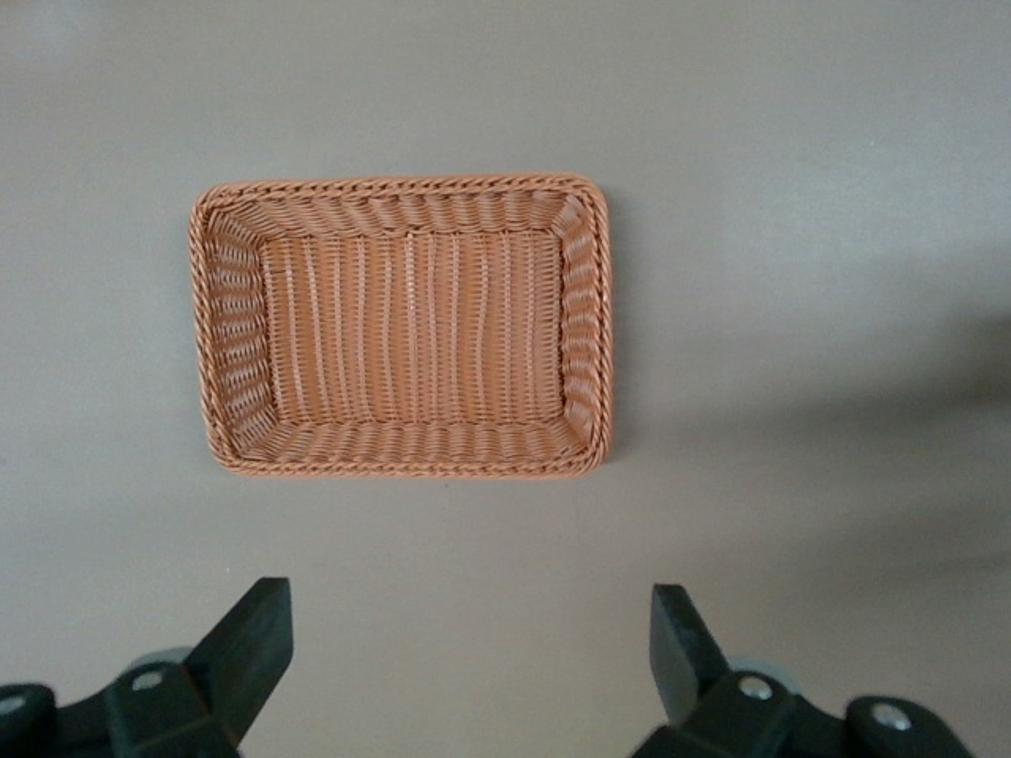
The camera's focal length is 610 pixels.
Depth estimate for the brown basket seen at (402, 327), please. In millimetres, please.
It's about 558 millimetres away.
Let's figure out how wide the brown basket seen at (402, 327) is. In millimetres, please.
243 millimetres, roughly.
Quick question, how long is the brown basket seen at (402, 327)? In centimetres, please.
34.3 centimetres end to end.
